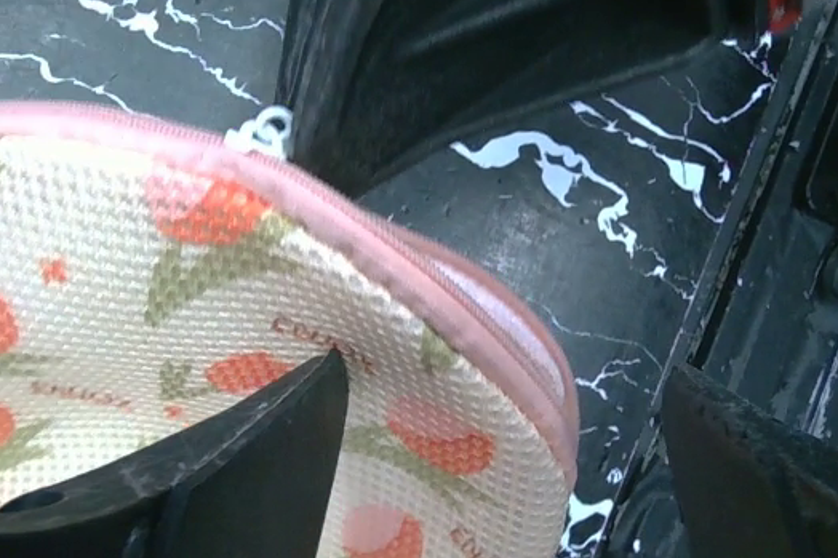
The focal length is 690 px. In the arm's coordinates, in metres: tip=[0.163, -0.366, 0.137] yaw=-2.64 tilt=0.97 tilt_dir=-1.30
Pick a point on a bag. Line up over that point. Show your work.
Bag: at (109, 267)
Where the gripper would land: (499, 373)
Gap right in the image: about -0.075 m
Gap up in the image: about 0.021 m
Image right, in the arm's axes = (cos(yaw), sin(yaw)) = (cos(-2.64), sin(-2.64)) = (-0.877, -0.481)
Image up, in the arm's axes = (-sin(yaw), cos(yaw)) = (0.481, -0.877)
Move = gap right * image right + gap up * image up = -0.075 * (-0.877, -0.481) + 0.021 * (0.481, -0.877) = (0.076, 0.018) m
New position = tip + move = (0.163, -0.366) + (0.076, 0.018) = (0.239, -0.348) m
Distance to move = sqrt(0.076^2 + 0.018^2) = 0.078 m
Lined up already (within 0.02 m)? 0.078 >= 0.02, so no
